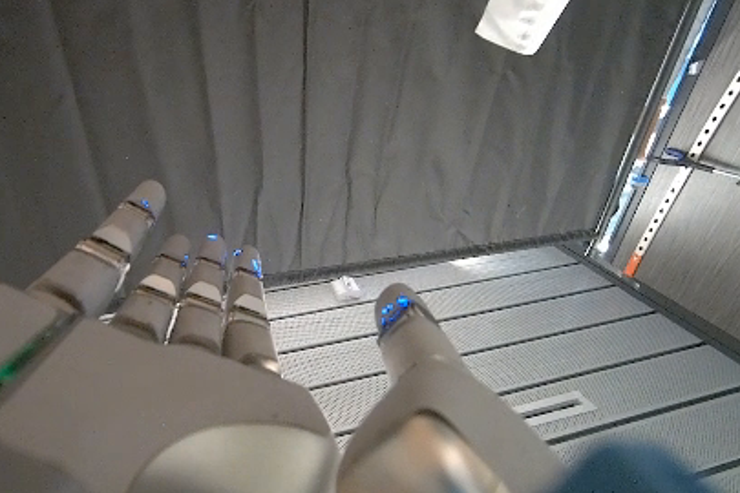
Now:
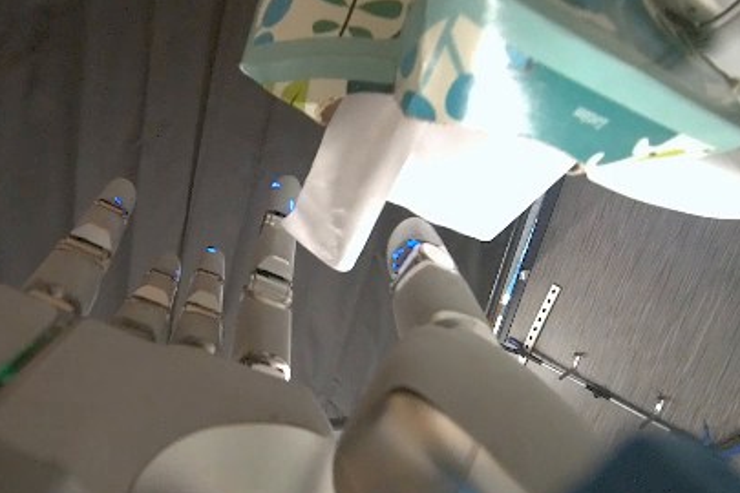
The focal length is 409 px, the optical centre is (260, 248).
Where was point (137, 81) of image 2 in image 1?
out of view
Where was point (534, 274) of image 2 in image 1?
[711, 64]
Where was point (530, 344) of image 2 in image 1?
[698, 150]
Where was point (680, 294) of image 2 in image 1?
out of view
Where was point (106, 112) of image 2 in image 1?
out of view
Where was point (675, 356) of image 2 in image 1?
out of view
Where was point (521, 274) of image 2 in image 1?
[691, 68]
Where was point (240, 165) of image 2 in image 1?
[352, 1]
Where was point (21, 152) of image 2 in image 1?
[154, 39]
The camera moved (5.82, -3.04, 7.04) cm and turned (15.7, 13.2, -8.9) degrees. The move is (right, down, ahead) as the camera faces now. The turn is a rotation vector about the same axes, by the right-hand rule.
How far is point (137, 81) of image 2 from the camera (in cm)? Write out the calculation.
In image 1: out of view, so can't triangulate
Depth by eye ~ 59.5 cm
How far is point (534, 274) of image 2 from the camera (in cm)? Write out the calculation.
In image 1: (711, 64)
Lens distortion: small, but non-square pixels can throw off triangulation
Depth by eye ~ 199.4 cm
